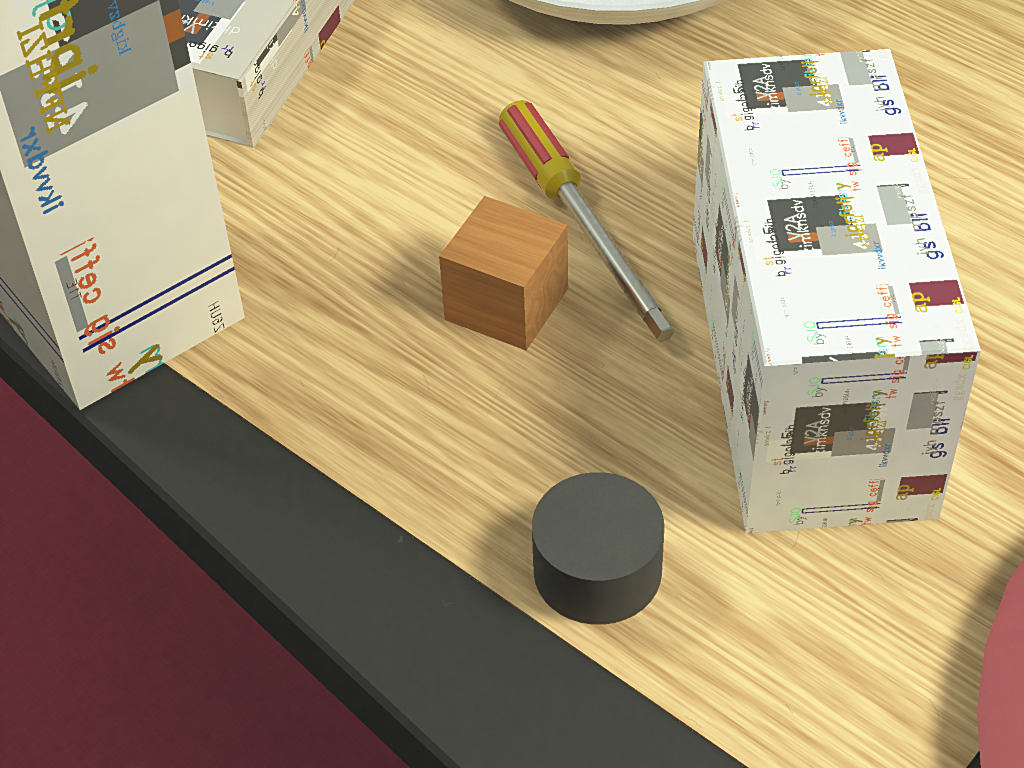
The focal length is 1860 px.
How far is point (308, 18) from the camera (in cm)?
71.1
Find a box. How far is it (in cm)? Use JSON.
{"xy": [828, 293], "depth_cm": 53.0}
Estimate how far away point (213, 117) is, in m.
0.694
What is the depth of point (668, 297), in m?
0.641
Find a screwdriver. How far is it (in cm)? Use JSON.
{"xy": [565, 188], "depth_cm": 66.1}
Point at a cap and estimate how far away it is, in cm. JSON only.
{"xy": [597, 548], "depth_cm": 54.6}
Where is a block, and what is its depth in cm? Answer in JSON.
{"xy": [504, 272], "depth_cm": 60.7}
